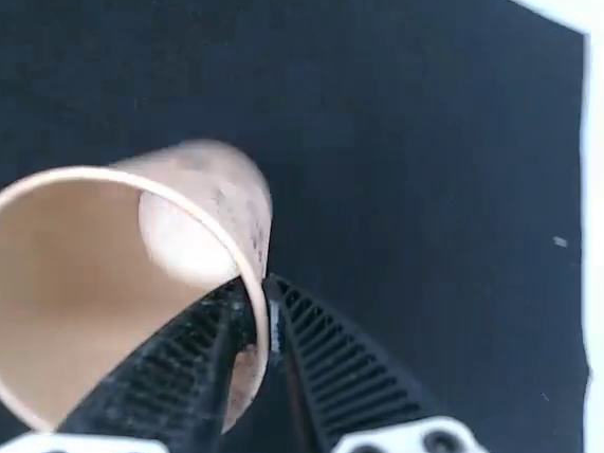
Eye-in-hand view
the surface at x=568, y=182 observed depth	36 cm
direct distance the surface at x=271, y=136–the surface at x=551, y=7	27 cm
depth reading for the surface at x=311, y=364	10 cm
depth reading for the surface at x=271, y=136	26 cm
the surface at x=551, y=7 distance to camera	37 cm
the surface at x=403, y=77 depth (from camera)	30 cm
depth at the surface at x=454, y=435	8 cm
